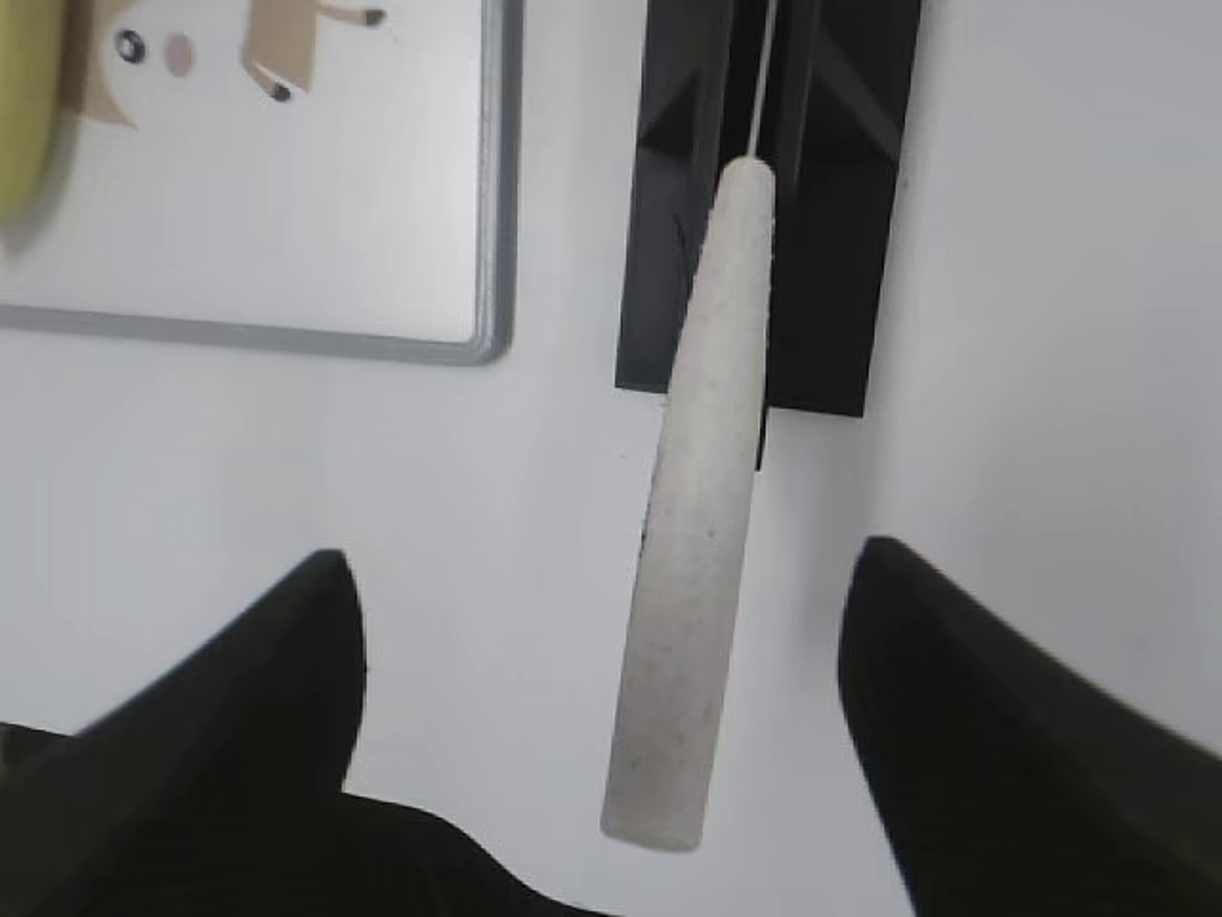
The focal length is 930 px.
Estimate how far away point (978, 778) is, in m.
0.084
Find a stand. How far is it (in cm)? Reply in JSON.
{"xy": [841, 230], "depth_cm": 28.2}
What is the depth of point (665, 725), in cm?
16.9
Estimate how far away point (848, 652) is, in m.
0.119
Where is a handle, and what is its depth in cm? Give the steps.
Pixel: (697, 537)
Opposite edges: (649, 849), (748, 157)
Size in the image = sqrt((748 - 649)**2 + (849 - 157)**2) = 699 px
Actual size ~ 12.7 cm
Depth = focal length * actual size / size in the image = 930 * 12.7 / 699 = 16.9 cm
